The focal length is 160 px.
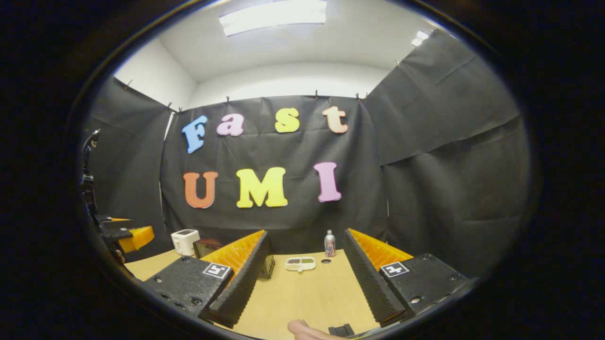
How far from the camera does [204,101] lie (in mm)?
1404

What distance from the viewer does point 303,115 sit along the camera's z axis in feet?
3.707

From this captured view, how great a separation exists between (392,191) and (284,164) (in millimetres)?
782

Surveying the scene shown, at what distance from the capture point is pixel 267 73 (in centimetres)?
152.2

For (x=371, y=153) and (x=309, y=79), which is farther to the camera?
(x=309, y=79)

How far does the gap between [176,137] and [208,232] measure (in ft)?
2.935

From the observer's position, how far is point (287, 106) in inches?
45.01

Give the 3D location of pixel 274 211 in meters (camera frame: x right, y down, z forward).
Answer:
(-0.189, 0.289, 0.953)

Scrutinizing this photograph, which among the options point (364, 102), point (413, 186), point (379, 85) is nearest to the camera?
point (413, 186)

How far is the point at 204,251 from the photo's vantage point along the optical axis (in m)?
0.497

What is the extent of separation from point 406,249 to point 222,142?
1.564 meters

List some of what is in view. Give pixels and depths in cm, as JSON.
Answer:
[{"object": "snack tray", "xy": [300, 263], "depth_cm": 67.0}, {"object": "bottle", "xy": [329, 243], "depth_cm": 75.3}]

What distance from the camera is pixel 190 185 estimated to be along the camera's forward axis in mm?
879

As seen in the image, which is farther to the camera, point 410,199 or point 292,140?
point 292,140

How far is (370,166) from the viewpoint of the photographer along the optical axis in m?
1.032

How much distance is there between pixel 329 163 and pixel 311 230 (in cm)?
52.9

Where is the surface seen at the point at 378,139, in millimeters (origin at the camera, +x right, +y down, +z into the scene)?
(574, -295, 1033)

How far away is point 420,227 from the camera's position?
62.0 cm
